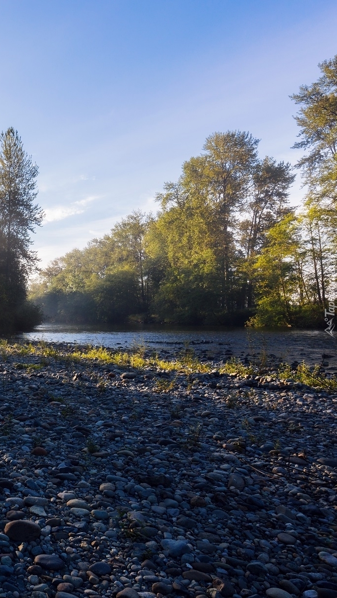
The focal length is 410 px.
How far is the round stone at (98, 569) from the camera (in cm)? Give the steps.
Edges: (88, 569), (111, 568)
Real span ≈ 16.5 cm
Apparent span = √((111 − 88)² + (569 − 568)²) = 23 px
Depth = focal length × real span ÷ apparent span = 410 × 16.5 ÷ 23 = 294.1 cm
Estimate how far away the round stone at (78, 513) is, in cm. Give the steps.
Edges: (69, 511), (89, 513)
Real span ≈ 17.8 cm
Apparent span = √((89 − 69)² + (513 − 511)²) = 20 px
Depth = focal length × real span ÷ apparent span = 410 × 17.8 ÷ 20 = 364.9 cm
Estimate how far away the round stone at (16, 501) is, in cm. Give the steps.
Edges: (5, 501), (24, 502)
Real span ≈ 17.0 cm
Apparent span = √((24 − 5)² + (502 − 501)²) = 19 px
Depth = focal length × real span ÷ apparent span = 410 × 17.0 ÷ 19 = 366.8 cm
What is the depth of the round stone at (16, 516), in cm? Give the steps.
Edges: (5, 516), (25, 514)
Real span ≈ 16.5 cm
Apparent span = √((25 − 5)² + (516 − 514)²) = 20 px
Depth = focal length × real span ÷ apparent span = 410 × 16.5 ÷ 20 = 338.2 cm
